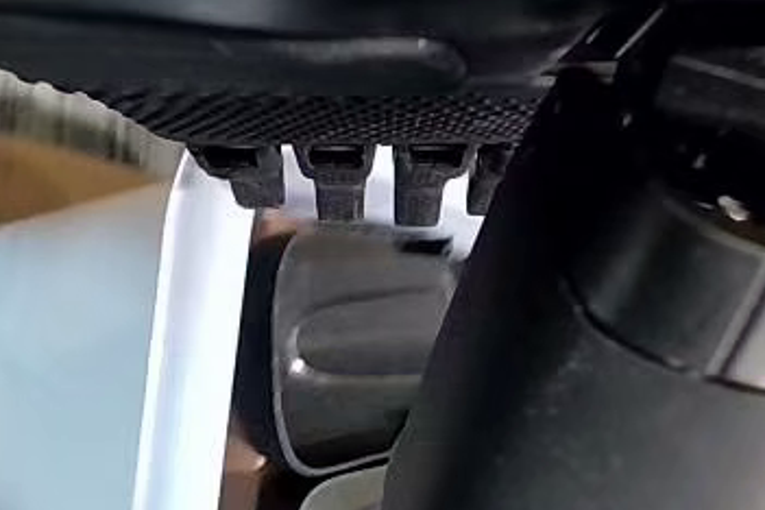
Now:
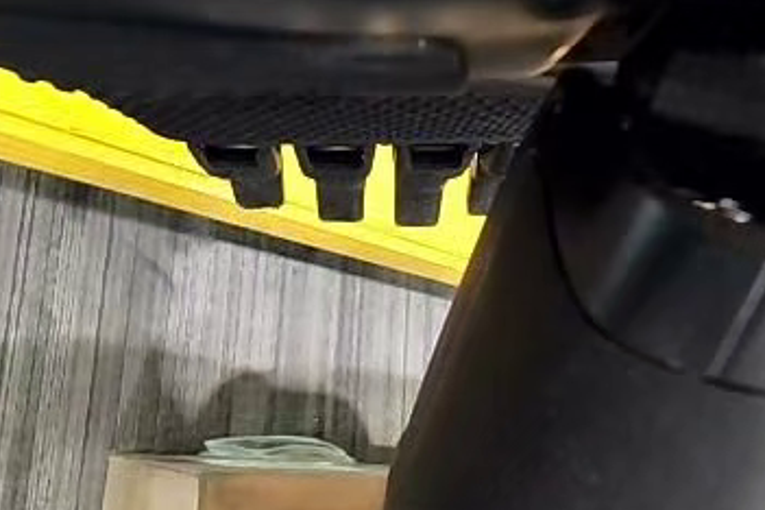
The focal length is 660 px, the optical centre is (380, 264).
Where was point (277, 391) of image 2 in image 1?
hidden
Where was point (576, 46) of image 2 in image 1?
on the gripper
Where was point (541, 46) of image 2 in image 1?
on the gripper
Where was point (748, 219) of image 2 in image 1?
on the gripper
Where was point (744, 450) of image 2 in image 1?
on the gripper
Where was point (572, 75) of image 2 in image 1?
on the gripper
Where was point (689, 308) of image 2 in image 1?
on the gripper
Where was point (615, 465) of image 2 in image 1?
on the gripper
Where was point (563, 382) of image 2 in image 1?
on the gripper
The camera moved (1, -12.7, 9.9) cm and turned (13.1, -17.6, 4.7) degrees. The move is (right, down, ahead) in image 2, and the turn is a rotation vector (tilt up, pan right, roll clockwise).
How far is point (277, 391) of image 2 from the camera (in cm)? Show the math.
Match in image 1: hidden, so can't triangulate
Depth by eye ~ 67.5 cm
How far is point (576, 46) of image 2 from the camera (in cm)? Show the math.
Match in image 1: it moves with the camera, so can't triangulate
Depth by eye ~ 6.1 cm
